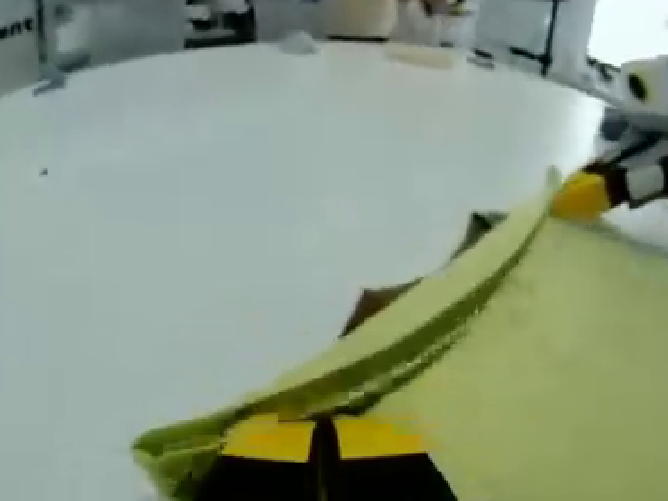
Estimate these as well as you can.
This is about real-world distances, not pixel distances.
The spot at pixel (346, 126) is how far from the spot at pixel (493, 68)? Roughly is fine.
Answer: 115 centimetres.
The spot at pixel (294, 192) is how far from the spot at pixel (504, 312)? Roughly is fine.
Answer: 16 centimetres.
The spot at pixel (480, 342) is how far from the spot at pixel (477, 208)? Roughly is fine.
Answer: 14 centimetres.
